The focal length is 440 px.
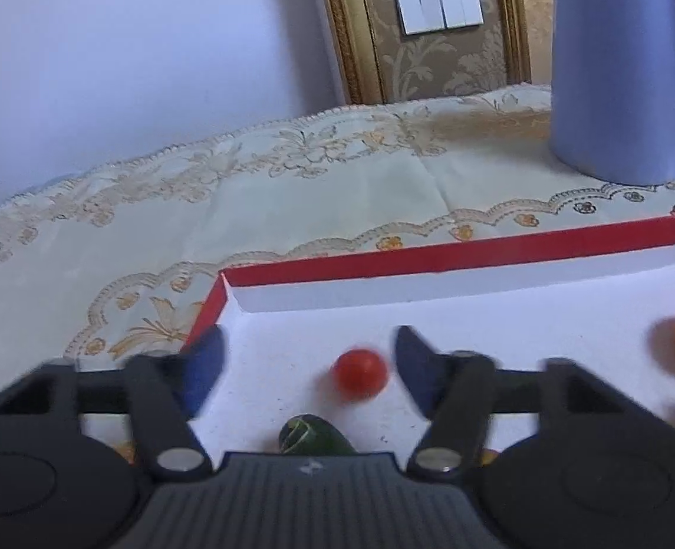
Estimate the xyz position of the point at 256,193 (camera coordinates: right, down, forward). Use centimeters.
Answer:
(-7.6, -7.6, 40.6)

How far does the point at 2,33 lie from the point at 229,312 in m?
0.856

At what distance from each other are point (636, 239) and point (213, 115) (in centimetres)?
79.3

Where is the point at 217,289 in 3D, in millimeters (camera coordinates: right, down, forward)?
(-71, 9, 253)

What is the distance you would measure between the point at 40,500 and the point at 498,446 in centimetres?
16.9

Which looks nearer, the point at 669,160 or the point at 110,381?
the point at 110,381

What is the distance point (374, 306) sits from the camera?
0.843ft

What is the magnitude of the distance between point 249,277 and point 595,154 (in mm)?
296

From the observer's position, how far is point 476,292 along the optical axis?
0.246m

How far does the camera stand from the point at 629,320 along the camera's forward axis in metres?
0.205

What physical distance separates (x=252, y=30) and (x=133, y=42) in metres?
0.237

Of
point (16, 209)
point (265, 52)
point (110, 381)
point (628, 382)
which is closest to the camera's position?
point (110, 381)

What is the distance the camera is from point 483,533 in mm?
49

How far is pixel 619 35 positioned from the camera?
0.803 feet

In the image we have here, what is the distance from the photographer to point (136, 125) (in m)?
0.785

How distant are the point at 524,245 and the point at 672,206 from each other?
0.559 feet

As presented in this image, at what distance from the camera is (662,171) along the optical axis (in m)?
0.290

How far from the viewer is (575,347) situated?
0.668 ft

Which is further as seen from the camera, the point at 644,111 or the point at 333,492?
the point at 644,111

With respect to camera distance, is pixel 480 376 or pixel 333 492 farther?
pixel 480 376

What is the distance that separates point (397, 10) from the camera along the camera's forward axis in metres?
0.691

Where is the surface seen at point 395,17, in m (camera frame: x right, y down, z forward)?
(0.113, -0.463, 0.700)

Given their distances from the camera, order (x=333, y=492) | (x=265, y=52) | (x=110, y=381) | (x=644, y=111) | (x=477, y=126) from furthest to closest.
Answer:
(x=265, y=52) > (x=477, y=126) > (x=644, y=111) > (x=110, y=381) > (x=333, y=492)
